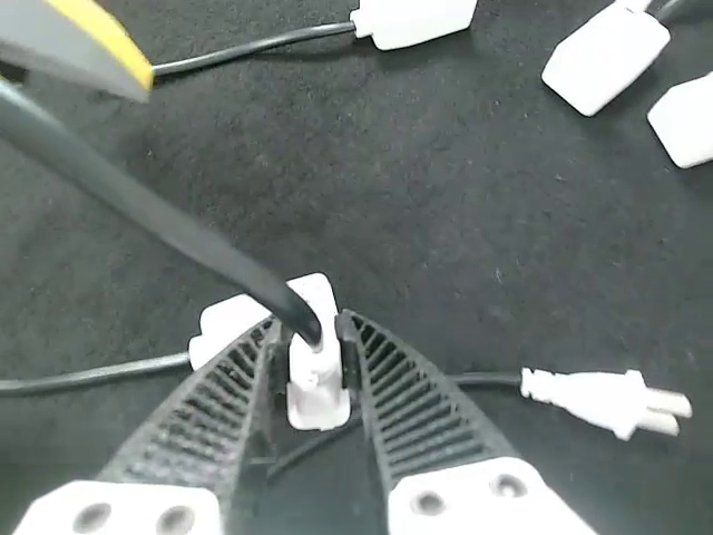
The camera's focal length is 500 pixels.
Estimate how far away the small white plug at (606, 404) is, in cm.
18.2
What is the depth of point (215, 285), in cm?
20.5
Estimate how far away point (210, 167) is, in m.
0.221
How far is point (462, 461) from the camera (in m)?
0.083
